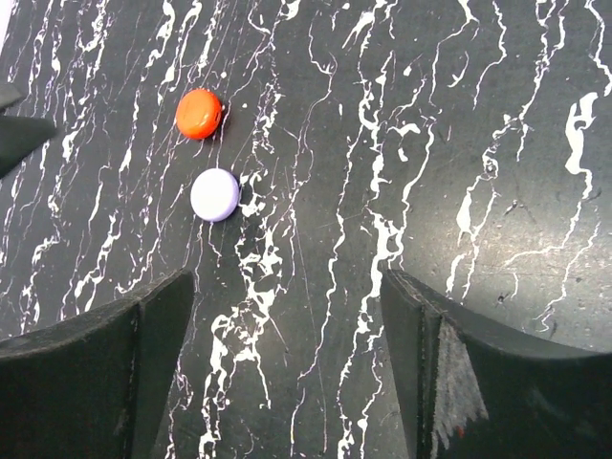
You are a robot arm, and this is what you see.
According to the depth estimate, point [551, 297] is 23.1 centimetres from the camera.
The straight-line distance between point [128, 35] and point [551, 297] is 52.7 centimetres.
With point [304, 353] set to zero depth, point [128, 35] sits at 16.5 centimetres.
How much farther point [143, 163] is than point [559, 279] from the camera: 18.9 centimetres.
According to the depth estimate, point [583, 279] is 22.4 centimetres from the camera.
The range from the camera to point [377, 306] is 27.9 centimetres.
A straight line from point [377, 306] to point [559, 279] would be 11.8 centimetres long.
